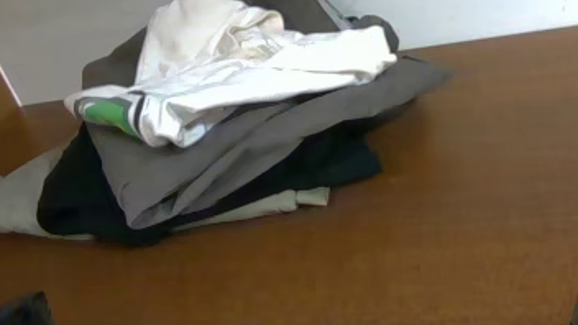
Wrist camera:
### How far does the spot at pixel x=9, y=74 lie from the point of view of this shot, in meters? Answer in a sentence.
Looking through the camera, the spot at pixel x=9, y=74 is about 0.728 meters away.

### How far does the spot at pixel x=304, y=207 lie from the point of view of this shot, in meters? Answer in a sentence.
Looking through the camera, the spot at pixel x=304, y=207 is about 0.405 meters away.

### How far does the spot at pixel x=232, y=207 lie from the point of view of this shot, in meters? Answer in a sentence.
Looking through the camera, the spot at pixel x=232, y=207 is about 0.390 meters away.

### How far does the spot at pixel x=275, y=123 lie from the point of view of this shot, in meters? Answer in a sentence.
Looking through the camera, the spot at pixel x=275, y=123 is about 0.358 meters away.

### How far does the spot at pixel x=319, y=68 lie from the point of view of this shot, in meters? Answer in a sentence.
Looking through the camera, the spot at pixel x=319, y=68 is about 0.368 meters away.

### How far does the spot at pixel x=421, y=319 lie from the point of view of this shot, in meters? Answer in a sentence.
Looking through the camera, the spot at pixel x=421, y=319 is about 0.298 meters away.

